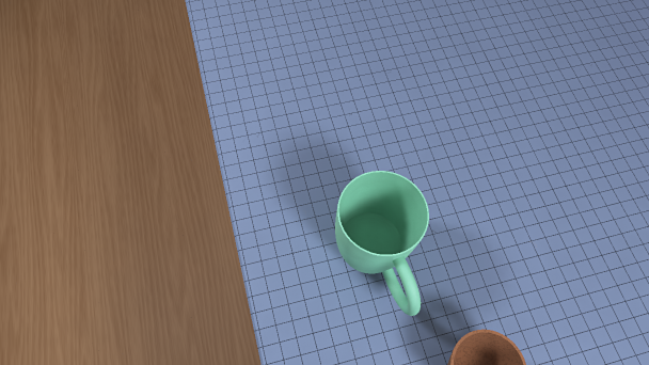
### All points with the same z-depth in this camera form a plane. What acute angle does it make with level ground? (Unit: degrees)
About 25°.

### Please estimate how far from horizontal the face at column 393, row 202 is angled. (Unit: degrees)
About 85°.

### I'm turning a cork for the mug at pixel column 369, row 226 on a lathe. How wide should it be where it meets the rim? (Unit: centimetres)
About 7 centimeters.

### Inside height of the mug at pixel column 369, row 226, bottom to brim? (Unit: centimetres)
About 8 centimeters.

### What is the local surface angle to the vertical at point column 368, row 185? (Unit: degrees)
About 1°.

